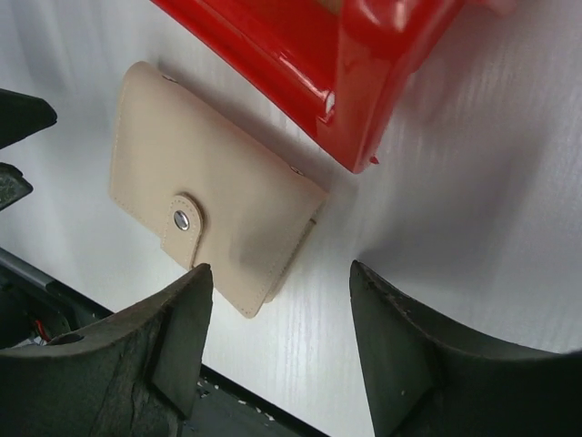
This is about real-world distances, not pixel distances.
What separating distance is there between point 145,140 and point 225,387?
0.581 ft

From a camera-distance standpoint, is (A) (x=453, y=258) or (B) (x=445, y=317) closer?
(B) (x=445, y=317)

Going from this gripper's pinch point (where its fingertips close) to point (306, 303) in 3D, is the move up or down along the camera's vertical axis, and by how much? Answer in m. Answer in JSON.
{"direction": "down", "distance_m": 0.020}

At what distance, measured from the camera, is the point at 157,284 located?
9.62 inches

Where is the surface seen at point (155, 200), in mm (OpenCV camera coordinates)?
(-67, -10, 177)

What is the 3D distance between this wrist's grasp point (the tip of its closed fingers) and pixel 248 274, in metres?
0.02

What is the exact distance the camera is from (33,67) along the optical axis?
22.3cm

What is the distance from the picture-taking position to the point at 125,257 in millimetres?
254

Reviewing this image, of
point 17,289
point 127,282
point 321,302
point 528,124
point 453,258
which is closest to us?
point 528,124

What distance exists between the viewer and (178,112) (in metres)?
0.15

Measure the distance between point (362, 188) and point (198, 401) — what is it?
227mm

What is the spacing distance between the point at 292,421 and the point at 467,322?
5.52 inches

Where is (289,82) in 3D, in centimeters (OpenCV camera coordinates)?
(0.0, -3.6, 9.2)

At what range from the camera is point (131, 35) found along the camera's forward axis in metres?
0.17

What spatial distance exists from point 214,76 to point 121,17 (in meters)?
0.06

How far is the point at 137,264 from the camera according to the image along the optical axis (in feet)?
0.81

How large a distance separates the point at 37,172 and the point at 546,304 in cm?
33.1

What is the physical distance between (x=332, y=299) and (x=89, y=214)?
19.5cm

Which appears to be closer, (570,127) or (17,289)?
(570,127)

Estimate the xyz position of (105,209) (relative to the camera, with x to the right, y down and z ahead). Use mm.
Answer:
(-128, -8, 243)

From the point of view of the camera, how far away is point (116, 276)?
272mm

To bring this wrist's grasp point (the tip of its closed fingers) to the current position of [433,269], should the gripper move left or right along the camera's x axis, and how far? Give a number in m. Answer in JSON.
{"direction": "right", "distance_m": 0.057}

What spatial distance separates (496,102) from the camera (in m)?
0.10

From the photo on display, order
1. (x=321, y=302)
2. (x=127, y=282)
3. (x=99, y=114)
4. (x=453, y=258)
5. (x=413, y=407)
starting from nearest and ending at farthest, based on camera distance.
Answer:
(x=413, y=407) < (x=453, y=258) < (x=321, y=302) < (x=99, y=114) < (x=127, y=282)

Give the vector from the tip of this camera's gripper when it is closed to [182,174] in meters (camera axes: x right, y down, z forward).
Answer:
(-0.045, -0.041, 0.011)

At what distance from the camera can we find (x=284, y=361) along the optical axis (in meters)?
0.20
